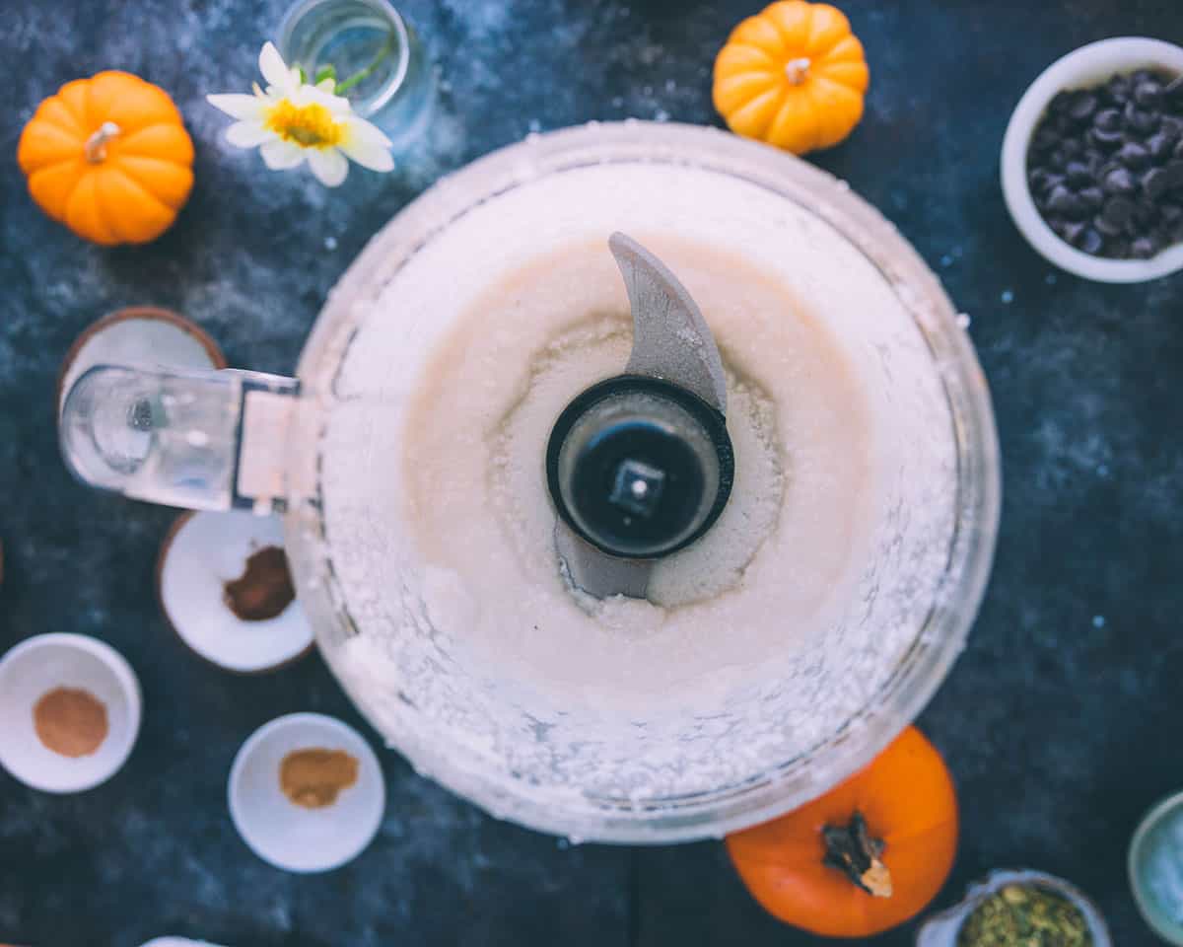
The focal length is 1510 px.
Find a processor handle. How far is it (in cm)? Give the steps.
Position in the image: (179, 436)
Opposite edges: (59, 424), (284, 445)
Size in the image = sqrt((284 - 59)^2 + (445 - 424)^2) = 226 px
Real size: about 6.1 cm
Depth = focal length * real size / size in the image = 1510 * 6.1 / 226 = 40.8 cm
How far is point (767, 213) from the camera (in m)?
0.433
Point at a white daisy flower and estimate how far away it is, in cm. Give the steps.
Position in the image: (303, 123)
Opposite edges: (211, 95), (392, 166)
Size in the image = sqrt((392 - 211)^2 + (166 - 95)^2) = 194 px
Real size: about 6.9 cm
Depth = focal length * real size / size in the image = 1510 * 6.9 / 194 = 53.7 cm
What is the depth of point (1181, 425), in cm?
58.6
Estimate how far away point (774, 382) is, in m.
0.419
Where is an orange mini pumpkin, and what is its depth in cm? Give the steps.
Position in the image: (859, 845)
Opposite edges: (762, 905), (953, 791)
Size in the image = sqrt((953 - 762)^2 + (905 - 791)^2) = 222 px
Real size: about 8.5 cm
Depth = focal length * real size / size in the image = 1510 * 8.5 / 222 = 57.8 cm
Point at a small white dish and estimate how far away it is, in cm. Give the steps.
Position in the image: (294, 821)
Opposite edges: (254, 732), (353, 858)
Size in the image = sqrt((353 - 254)^2 + (858 - 732)^2) = 160 px
Real size: about 6.4 cm
Depth = focal length * real size / size in the image = 1510 * 6.4 / 160 = 60.4 cm
